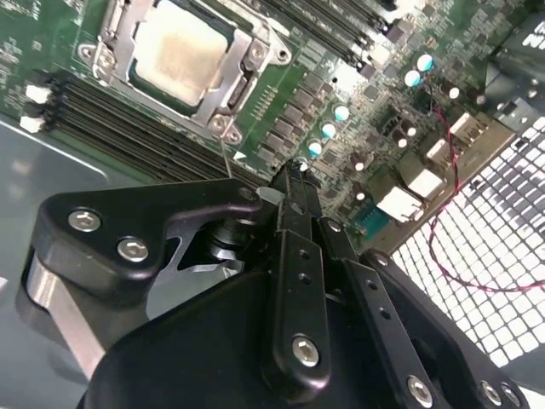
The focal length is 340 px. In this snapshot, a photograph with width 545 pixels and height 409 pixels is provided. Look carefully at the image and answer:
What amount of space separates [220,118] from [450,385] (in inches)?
6.55

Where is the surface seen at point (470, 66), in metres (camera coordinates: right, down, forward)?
(0.109, -0.074, 0.183)

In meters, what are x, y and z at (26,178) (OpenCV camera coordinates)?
(-0.148, -0.015, 0.202)

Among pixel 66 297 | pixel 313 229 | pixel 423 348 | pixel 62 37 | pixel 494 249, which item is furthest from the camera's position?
pixel 62 37

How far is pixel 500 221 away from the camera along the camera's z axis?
0.153 m

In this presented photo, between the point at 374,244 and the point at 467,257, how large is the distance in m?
0.072

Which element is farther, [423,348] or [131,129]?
[131,129]

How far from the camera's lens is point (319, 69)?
0.187 m

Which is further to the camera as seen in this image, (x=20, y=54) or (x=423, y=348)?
(x=20, y=54)

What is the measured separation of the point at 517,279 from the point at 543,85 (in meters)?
0.094

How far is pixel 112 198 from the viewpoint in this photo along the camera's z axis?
0.080 metres

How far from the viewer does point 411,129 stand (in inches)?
7.54

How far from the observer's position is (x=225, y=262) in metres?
0.110

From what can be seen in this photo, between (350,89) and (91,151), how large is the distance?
167mm

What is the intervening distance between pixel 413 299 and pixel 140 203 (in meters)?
0.082

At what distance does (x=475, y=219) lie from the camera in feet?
0.544

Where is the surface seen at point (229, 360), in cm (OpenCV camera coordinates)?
(-0.8, 2.9, 6.2)

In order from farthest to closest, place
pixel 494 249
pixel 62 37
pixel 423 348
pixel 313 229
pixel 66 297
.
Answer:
pixel 62 37 → pixel 494 249 → pixel 313 229 → pixel 423 348 → pixel 66 297

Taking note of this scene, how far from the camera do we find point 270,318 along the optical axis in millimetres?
69

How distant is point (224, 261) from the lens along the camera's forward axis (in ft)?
0.358

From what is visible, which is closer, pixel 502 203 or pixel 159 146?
pixel 502 203

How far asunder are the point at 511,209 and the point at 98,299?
16.7 cm

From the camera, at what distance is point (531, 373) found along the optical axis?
0.114 metres
